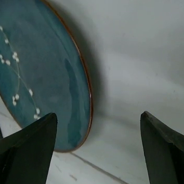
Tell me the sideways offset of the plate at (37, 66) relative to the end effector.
Left by 8.3 cm.
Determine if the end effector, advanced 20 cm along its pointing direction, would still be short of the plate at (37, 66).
No.
